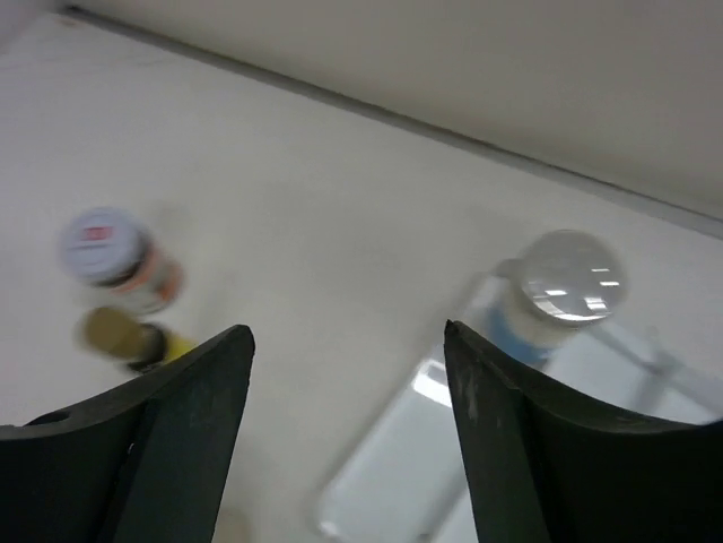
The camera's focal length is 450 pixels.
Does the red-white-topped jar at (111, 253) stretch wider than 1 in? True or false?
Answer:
True.
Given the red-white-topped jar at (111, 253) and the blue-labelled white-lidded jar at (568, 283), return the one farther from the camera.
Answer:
The red-white-topped jar.
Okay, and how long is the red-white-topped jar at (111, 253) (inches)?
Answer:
About 4.2 in.
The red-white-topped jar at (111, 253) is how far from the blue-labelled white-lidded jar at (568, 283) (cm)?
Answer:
About 32.0 cm.
